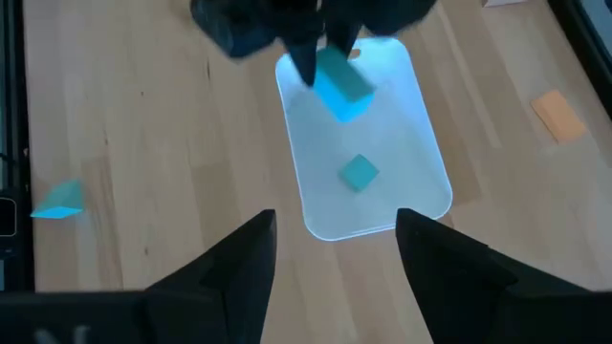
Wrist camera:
Input: Verify: width of the teal block at (360, 171) > 0.05 m?
Output: Nope.
Input: I'm curious how long the orange block at (551, 106) is. (in m) Tell me briefly.
Output: Maybe 0.066 m.
Input: Camera-to-white tray at (387, 135) range? (in m) Answer in a sentence.
Output: I'd estimate 0.379 m.
